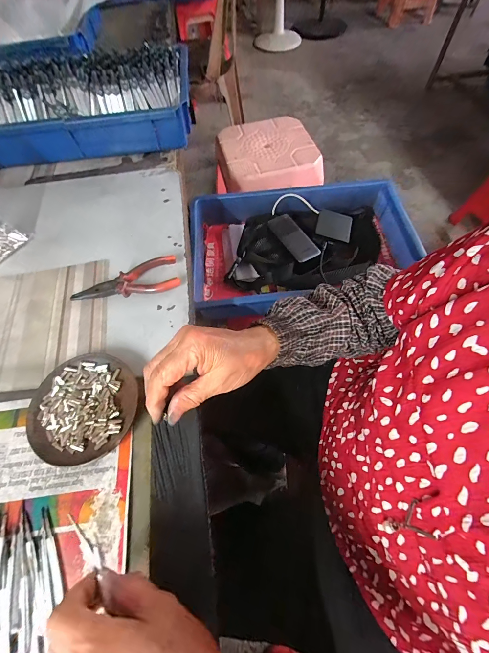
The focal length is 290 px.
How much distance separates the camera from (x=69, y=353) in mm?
355

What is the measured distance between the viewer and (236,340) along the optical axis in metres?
0.261

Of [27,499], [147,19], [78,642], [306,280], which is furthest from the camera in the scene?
[147,19]

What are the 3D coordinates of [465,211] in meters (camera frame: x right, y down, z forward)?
(0.954, -0.498, 1.235)

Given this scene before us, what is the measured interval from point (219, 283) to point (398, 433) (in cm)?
45.1

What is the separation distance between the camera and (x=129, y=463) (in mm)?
290

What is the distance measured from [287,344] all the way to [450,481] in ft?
0.543

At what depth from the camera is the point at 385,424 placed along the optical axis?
26.7 cm

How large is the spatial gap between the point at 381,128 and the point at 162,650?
7.139 ft

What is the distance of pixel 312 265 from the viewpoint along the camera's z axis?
1.832ft

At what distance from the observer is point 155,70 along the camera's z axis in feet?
1.696

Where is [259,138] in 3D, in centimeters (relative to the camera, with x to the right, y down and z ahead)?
(4.9, -59.7, 90.9)

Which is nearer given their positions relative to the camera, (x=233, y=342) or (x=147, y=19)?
(x=233, y=342)

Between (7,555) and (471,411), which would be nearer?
(471,411)

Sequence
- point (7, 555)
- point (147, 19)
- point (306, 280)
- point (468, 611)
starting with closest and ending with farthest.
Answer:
point (468, 611) → point (7, 555) → point (306, 280) → point (147, 19)

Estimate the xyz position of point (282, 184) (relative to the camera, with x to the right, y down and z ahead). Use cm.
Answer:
(11.1, -41.1, 82.7)

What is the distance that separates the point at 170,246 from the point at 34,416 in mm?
281

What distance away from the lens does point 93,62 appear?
1.918ft

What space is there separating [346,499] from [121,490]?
24.7cm

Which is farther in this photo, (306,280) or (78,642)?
(306,280)

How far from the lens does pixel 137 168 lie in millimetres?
543

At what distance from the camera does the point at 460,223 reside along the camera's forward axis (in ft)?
3.955

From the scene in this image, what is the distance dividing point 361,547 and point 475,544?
0.497 feet
